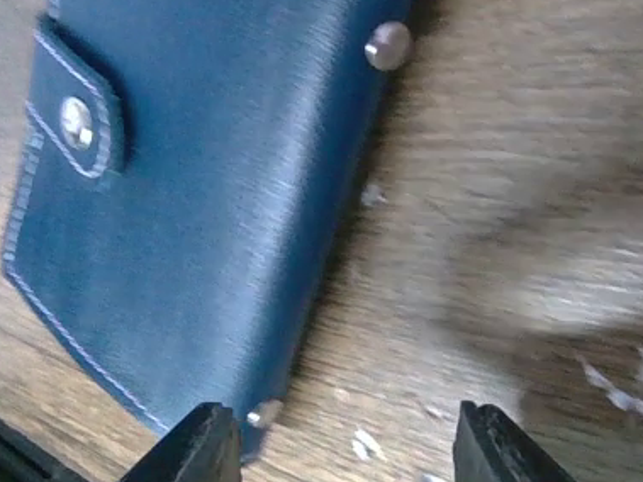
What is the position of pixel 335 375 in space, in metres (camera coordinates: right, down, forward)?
(0.003, 0.025, 0.127)

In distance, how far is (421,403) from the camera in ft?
0.37

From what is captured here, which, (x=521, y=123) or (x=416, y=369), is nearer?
(x=521, y=123)

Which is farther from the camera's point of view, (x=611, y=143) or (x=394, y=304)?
(x=394, y=304)

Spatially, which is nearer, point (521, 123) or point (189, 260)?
point (521, 123)

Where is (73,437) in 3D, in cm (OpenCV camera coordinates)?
(-8.1, 6.4, 22.2)

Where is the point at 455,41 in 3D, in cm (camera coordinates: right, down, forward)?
(1.9, -2.9, 9.3)

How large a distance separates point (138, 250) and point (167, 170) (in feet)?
0.06

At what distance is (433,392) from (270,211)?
0.135 feet

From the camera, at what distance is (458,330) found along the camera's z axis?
0.343 ft

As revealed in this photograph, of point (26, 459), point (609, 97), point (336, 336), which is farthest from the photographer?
point (26, 459)

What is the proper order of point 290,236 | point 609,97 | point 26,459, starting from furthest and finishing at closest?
point 26,459 → point 290,236 → point 609,97

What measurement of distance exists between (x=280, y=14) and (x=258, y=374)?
60 millimetres

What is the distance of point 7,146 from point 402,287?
0.15 meters

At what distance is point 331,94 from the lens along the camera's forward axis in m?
0.09

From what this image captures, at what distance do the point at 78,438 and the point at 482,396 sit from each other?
160 mm

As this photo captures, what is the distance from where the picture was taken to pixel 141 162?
0.12 m

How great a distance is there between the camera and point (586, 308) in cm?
8.9

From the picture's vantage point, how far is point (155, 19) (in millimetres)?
106

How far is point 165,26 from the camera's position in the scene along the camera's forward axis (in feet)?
0.34

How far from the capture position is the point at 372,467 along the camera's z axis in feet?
0.41

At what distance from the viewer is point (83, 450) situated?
219 millimetres

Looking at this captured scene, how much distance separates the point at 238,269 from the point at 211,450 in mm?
34
